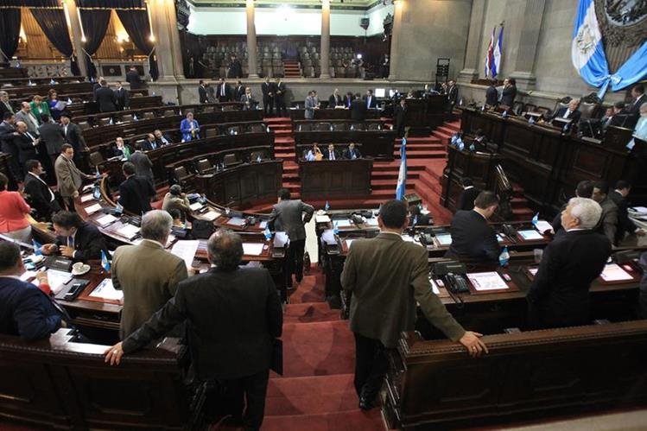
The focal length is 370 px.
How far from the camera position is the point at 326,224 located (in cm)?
534

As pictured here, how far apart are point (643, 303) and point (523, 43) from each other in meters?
10.5

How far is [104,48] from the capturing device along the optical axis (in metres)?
16.5

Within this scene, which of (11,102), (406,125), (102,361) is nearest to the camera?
(102,361)

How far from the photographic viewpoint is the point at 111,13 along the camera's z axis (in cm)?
1498

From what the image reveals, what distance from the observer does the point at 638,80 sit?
7473 mm

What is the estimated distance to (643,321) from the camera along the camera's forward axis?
2273 millimetres

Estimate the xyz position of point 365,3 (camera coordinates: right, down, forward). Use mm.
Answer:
(2156, -10782, 18891)

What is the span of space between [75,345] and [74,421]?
0.55 meters

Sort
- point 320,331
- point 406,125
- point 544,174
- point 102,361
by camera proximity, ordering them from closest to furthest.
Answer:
1. point 102,361
2. point 320,331
3. point 544,174
4. point 406,125

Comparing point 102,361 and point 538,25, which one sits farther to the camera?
point 538,25

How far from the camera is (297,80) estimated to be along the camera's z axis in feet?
46.9

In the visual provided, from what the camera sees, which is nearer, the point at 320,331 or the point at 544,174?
the point at 320,331

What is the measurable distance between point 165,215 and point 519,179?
7638 millimetres

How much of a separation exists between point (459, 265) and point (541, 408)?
1212 millimetres

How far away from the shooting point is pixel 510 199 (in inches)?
299

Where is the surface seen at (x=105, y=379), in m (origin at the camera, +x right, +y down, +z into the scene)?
(-1.22, 0.92, 2.07)

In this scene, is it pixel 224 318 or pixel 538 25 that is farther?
pixel 538 25

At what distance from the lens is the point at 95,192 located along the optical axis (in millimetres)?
5793

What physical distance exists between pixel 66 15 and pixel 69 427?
16856mm

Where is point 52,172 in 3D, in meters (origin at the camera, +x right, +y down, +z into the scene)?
(-5.61, -0.89, 7.67)

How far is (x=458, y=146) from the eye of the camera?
8.52 m

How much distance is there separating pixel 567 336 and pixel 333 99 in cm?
1183
